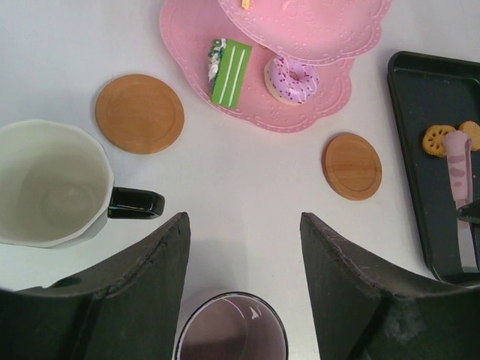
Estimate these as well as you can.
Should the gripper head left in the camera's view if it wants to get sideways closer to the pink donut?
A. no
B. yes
A
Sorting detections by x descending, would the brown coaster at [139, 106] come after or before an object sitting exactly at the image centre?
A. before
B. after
B
